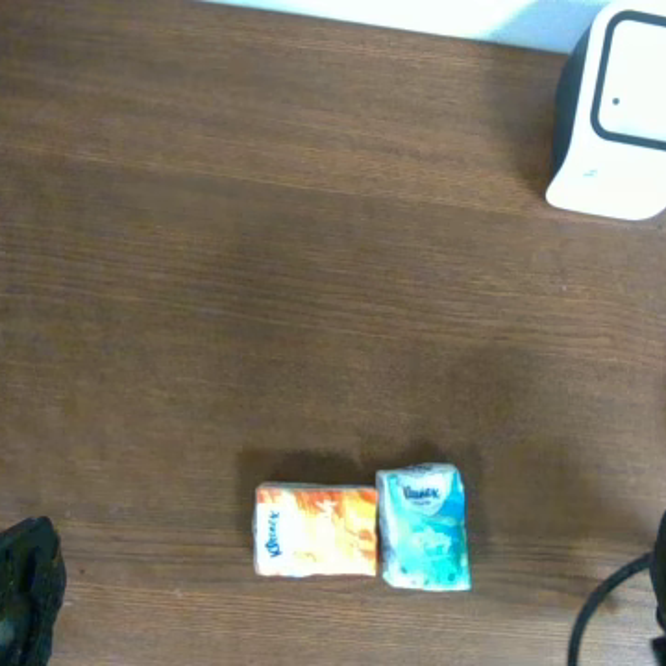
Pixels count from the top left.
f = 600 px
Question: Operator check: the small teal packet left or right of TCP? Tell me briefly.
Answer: Right, as far as I can tell.

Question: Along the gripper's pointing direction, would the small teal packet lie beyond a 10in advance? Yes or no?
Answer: No

